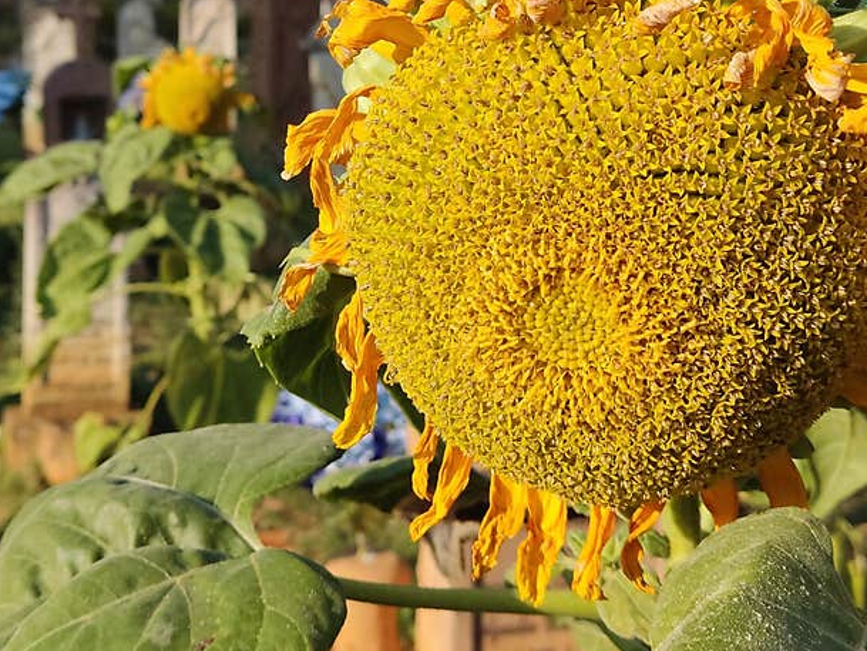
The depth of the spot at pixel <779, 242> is 5.7 feet.
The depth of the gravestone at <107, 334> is 15.5 feet.
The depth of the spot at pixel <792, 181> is 5.7 feet.
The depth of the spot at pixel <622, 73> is 5.7 feet.
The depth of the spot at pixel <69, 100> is 20.2 feet.
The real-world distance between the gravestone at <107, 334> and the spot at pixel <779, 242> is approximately 10.5 feet.
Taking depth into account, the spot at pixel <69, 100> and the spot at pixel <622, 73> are 15.1 feet apart.
